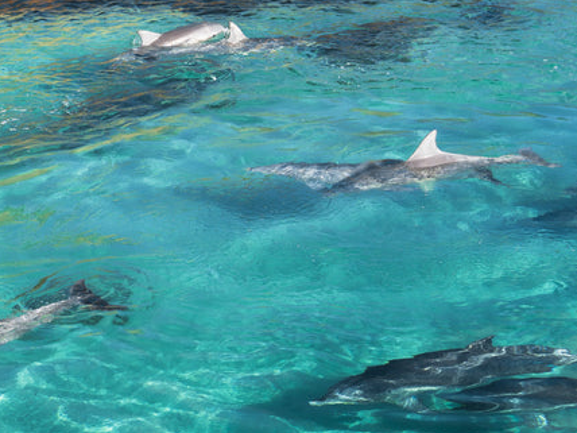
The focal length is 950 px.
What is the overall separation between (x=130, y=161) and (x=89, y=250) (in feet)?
6.57

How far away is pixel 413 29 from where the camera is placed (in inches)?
568

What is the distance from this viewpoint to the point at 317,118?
11.6 meters

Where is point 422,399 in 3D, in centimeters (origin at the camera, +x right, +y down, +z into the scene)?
(87, 122, 642)

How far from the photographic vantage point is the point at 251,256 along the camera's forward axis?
8.42 m

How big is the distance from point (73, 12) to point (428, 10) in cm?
544

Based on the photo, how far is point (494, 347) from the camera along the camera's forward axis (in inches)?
265

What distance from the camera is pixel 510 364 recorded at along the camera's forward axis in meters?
6.57

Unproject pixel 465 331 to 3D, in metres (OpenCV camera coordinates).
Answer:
(1.31, 0.88, 7.43)

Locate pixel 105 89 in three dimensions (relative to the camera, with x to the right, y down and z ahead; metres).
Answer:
(-2.33, -1.62, 12.04)

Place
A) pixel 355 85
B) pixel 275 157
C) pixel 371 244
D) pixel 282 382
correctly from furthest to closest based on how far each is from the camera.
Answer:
pixel 355 85 > pixel 275 157 > pixel 371 244 > pixel 282 382

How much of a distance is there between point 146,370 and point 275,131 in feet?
16.3

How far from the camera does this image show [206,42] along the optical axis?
13.1 meters

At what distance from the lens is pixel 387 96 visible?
12.2 meters

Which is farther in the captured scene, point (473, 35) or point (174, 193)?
point (473, 35)

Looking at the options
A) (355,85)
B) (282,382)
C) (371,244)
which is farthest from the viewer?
(355,85)

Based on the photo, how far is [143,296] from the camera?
303 inches

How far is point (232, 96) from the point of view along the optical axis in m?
12.1

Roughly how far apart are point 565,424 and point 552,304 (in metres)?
1.58

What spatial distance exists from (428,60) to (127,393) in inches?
317

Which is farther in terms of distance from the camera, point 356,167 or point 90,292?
point 356,167

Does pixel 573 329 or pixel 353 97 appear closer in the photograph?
pixel 573 329

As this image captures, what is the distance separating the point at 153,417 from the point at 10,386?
1108 mm
